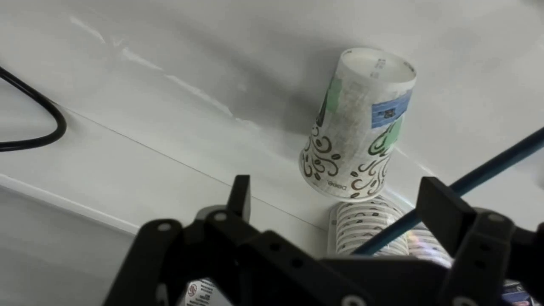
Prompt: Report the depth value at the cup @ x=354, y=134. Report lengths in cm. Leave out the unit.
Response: 24.3

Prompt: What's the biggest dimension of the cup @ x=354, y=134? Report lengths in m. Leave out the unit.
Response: 0.134

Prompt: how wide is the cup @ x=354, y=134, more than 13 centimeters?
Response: no

